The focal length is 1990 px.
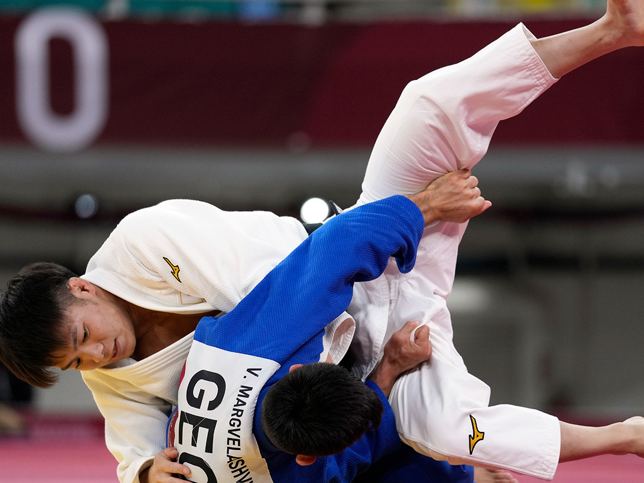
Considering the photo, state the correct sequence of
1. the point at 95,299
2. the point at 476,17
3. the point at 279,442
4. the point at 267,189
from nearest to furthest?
the point at 279,442 → the point at 95,299 → the point at 476,17 → the point at 267,189

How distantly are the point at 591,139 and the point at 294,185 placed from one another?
4.95m

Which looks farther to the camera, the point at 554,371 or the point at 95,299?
the point at 554,371

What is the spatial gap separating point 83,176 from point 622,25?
369 inches

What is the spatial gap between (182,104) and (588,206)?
18.3 ft

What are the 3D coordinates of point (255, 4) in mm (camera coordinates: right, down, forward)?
(-489, -1748, 14707)

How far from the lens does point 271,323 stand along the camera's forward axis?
13.1ft

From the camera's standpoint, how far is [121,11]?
41.3 feet

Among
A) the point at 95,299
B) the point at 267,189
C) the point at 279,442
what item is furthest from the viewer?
the point at 267,189

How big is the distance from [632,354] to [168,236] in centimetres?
1317

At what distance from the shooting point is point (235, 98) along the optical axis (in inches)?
491

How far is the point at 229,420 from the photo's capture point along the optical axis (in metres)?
3.89

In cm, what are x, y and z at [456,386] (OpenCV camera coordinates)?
(28, 31, 418)

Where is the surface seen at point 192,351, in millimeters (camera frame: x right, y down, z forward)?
(-268, 226, 4117)

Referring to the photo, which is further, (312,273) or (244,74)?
(244,74)

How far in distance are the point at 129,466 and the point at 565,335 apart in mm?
13335

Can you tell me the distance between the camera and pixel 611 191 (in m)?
16.6

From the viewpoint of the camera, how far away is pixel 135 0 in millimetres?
16254

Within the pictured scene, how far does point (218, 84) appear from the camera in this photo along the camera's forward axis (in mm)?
12454

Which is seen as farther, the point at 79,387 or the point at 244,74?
the point at 79,387

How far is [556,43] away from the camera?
14.6 feet

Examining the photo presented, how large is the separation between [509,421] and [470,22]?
326 inches

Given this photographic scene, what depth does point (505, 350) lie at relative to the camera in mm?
17859
